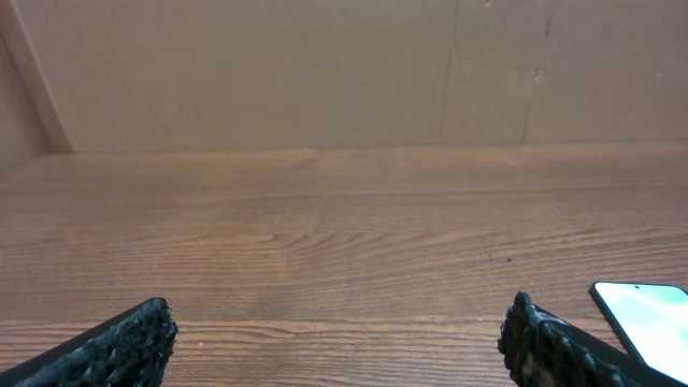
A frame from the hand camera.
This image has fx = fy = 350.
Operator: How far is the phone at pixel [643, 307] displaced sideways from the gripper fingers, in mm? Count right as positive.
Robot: 254
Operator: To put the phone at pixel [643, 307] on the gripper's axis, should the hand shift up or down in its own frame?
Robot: down
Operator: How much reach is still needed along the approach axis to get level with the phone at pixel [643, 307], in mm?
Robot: 151
